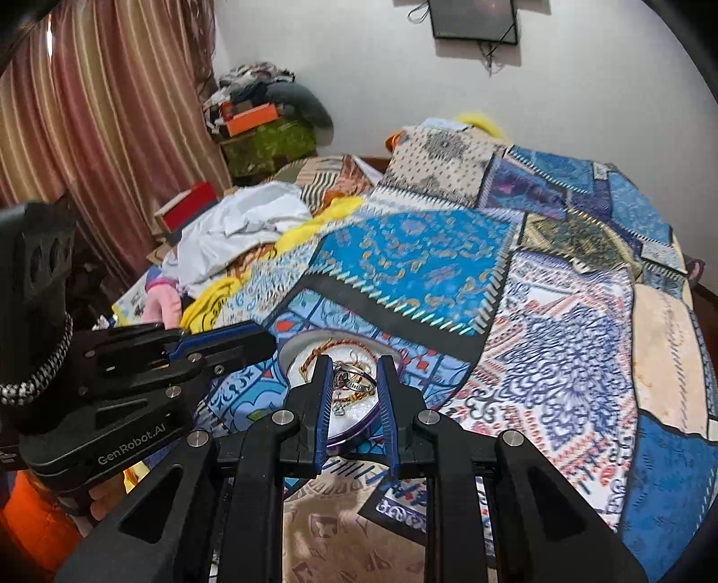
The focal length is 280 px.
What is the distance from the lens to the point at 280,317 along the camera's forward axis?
0.285 m

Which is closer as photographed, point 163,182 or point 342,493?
point 342,493

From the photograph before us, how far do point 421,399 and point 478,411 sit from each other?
3.86 inches

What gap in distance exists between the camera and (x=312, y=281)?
1.022 feet

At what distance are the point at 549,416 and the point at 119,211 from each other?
1855mm

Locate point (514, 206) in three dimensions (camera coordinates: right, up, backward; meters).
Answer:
(0.351, 0.194, -0.495)

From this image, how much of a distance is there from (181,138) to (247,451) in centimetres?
191.3

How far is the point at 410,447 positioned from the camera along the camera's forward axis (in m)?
0.070

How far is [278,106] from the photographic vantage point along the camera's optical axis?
1244 millimetres

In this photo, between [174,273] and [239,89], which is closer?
[174,273]

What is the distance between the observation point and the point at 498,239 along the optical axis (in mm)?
342

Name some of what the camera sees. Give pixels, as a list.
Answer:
- silver ring [355,378]

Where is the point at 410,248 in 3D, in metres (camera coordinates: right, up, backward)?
(0.074, 0.060, -0.333)

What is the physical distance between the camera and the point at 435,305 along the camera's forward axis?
0.276 meters

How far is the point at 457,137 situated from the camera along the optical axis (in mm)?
534

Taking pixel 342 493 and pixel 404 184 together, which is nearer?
pixel 342 493

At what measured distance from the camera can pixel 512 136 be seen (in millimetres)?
1038

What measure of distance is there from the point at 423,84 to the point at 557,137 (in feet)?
2.398
